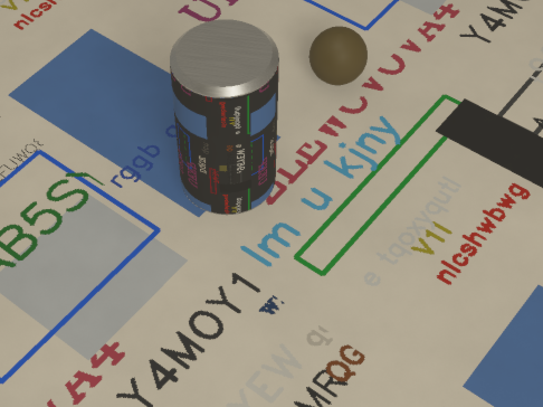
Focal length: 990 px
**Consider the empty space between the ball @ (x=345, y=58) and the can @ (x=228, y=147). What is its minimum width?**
0.074 m

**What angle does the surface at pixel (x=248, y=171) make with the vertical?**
0 deg

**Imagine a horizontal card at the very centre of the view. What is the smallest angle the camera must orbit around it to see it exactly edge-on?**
52 deg

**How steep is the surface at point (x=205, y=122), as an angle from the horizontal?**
90 deg

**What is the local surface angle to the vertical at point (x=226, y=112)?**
0 deg

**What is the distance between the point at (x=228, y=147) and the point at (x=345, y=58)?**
0.148 m

